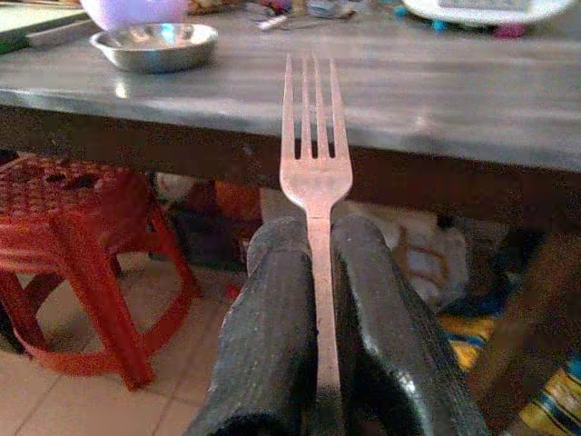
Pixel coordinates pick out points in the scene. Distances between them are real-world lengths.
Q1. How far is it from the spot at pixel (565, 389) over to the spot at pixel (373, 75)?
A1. 0.625 m

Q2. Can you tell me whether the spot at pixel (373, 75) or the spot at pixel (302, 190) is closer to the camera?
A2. the spot at pixel (302, 190)

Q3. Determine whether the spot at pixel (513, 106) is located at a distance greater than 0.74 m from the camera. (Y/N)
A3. N

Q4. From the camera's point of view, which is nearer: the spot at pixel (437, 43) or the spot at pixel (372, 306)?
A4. the spot at pixel (372, 306)

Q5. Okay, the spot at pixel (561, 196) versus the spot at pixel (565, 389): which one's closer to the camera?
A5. the spot at pixel (561, 196)

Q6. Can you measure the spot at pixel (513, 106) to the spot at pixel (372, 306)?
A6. 0.308 m

